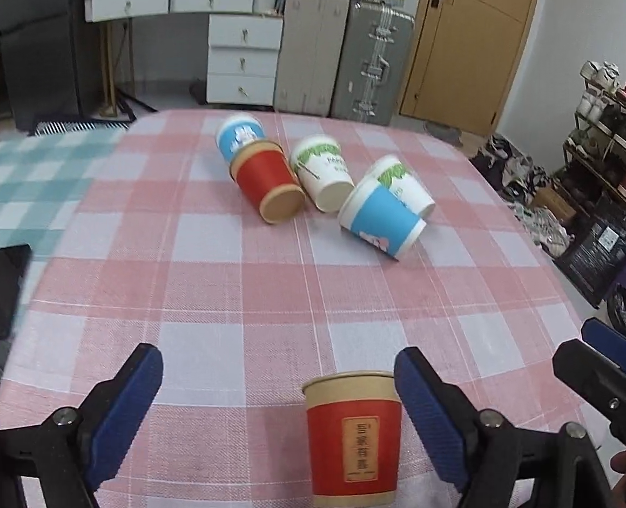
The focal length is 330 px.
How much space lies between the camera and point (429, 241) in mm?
420

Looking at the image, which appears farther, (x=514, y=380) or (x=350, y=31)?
(x=350, y=31)

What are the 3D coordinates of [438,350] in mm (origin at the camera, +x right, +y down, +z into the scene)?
(125, 93, 301)

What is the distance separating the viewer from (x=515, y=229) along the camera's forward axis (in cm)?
50.1

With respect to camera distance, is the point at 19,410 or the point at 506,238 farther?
the point at 506,238

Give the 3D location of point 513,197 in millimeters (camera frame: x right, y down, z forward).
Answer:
(1064, -297, 1501)

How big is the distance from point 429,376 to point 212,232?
12.01 inches

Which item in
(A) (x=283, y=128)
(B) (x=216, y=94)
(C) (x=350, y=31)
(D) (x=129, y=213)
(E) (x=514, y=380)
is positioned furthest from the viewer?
(B) (x=216, y=94)

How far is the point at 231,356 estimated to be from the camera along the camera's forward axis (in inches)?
10.13

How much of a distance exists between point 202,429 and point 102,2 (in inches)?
69.76

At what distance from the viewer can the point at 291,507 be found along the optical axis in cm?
18.0

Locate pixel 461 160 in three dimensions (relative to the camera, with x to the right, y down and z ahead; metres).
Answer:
(0.330, -0.204, 0.660)

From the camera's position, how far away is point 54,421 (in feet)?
0.185

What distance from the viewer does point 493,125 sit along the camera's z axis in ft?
7.743

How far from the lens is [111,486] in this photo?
156 millimetres

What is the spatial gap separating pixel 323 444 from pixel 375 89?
171.7 centimetres

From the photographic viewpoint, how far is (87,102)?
4.580ft

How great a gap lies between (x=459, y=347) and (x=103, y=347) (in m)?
0.335

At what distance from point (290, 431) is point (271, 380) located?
0.148 feet

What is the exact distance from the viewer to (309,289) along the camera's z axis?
12.77 inches

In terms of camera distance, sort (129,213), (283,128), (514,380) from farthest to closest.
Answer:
(283,128), (129,213), (514,380)

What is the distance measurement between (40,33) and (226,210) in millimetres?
1748

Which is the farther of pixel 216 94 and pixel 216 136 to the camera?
pixel 216 94
